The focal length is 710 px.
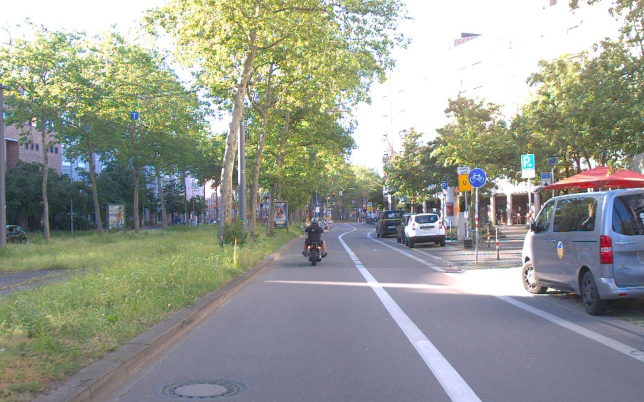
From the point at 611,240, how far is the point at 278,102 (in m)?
32.0

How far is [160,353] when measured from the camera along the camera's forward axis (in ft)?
26.9

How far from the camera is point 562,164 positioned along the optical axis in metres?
44.2

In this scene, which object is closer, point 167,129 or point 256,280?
point 256,280

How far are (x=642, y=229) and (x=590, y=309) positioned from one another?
5.63 ft

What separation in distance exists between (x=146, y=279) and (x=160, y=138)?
168 ft

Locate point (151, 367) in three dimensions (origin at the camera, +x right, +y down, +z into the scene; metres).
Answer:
(-1.76, 1.65, 7.42)

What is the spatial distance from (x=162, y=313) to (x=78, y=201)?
72339 mm

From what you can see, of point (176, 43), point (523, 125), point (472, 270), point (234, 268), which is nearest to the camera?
point (234, 268)

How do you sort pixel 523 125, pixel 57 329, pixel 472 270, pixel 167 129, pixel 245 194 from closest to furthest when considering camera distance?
pixel 57 329 → pixel 472 270 → pixel 245 194 → pixel 523 125 → pixel 167 129

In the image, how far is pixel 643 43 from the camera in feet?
80.5

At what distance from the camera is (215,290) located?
14.0 metres

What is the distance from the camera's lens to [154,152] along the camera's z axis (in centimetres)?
6010

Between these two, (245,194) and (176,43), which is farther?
(245,194)

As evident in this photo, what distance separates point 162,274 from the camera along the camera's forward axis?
12986mm

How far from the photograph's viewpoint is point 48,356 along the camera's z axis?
6858 mm

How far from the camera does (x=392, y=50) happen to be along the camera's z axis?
2777 cm

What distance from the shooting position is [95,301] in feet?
36.3

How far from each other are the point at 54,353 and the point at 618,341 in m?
6.63

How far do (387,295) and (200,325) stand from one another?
202 inches

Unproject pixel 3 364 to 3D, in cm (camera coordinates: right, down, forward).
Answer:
(-278, 137, 629)

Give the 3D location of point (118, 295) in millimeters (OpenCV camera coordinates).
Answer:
(-3005, 1331, 10608)

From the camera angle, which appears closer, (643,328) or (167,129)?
(643,328)
